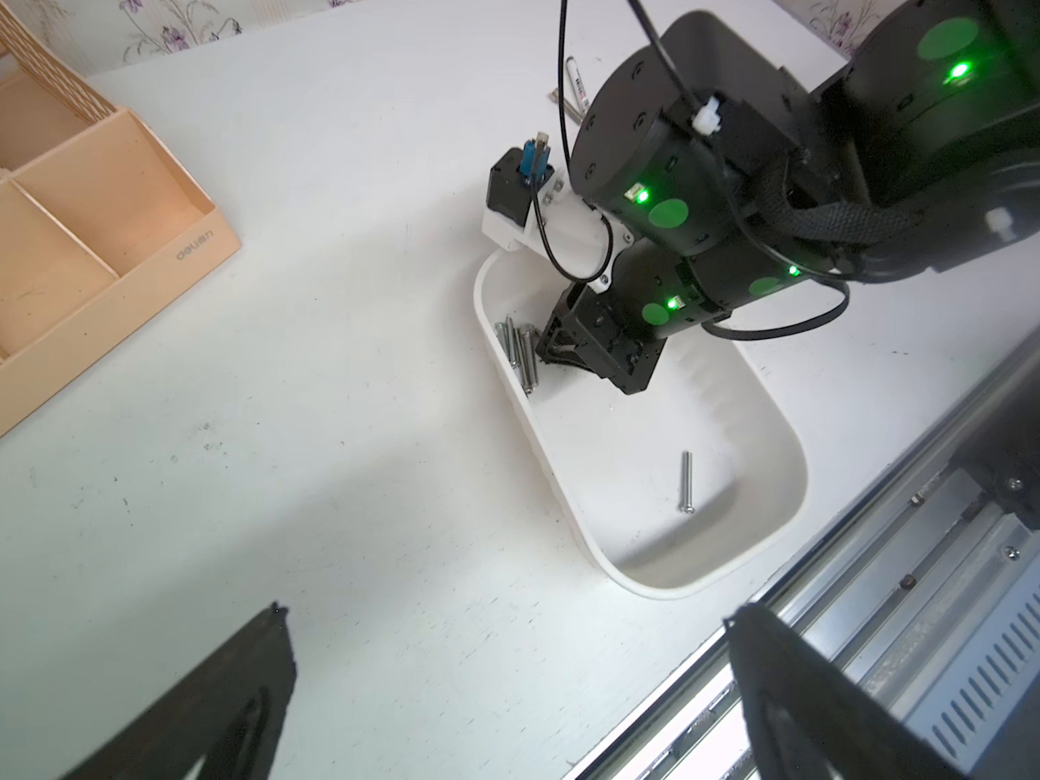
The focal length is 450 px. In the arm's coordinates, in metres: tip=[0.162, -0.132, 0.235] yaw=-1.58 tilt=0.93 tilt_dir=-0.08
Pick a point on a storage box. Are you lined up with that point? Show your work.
Storage box: pixel (48, 227)
Going straight down, the gripper lands at: (484, 612)
Error right in the image ~ -0.309 m
Error up in the image ~ 0.222 m
Image right, in the arm's axes = (cos(yaw), sin(yaw)) = (cos(-1.58), sin(-1.58)) = (-0.009, -1.000)
Image up, in the arm's axes = (-sin(yaw), cos(yaw)) = (1.000, -0.009)
Move = error right * image right + error up * image up = -0.309 * (-0.009, -1.000) + 0.222 * (1.000, -0.009) = (0.225, 0.307) m
New position = tip + move = (0.162, -0.132) + (0.225, 0.307) = (0.387, 0.175) m
Distance to move = sqrt(0.225**2 + 0.307**2) = 0.381 m
Lined up (within 0.02 m)? 0.381 >= 0.02, so no
